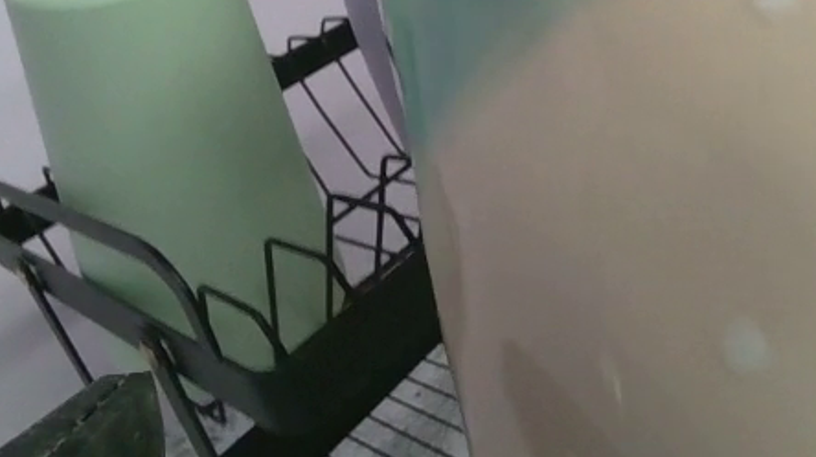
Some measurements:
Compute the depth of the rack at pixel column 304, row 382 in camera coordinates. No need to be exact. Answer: Somewhere near 178 mm.
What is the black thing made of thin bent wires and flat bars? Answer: A wire rack
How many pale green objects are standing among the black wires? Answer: There is one pale green object among the wires.
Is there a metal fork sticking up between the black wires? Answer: No, there is no fork between the wires.
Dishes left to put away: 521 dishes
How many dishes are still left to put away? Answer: There are 521 dishes left to put away.
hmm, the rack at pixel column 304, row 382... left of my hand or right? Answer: Pretty sure it's left.
